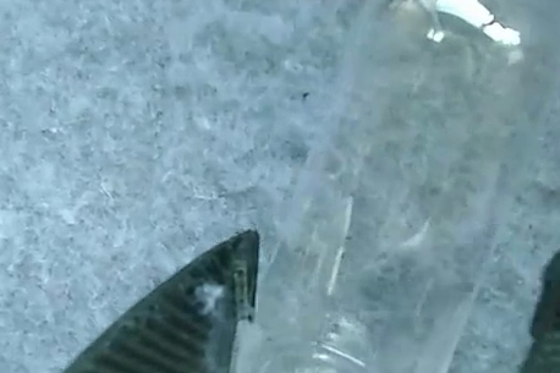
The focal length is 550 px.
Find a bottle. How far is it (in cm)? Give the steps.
Pixel: (368, 285)
Edge pixels: (330, 125), (511, 193)
Size in the image = sqrt((511 - 330)**2 + (193 - 125)**2) = 193 px
True size ~ 4.5 cm
Distance = focal length * true size / size in the image = 550 * 4.5 / 193 = 12.8 cm
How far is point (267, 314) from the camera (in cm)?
13.9
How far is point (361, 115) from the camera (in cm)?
13.4
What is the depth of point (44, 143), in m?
0.164
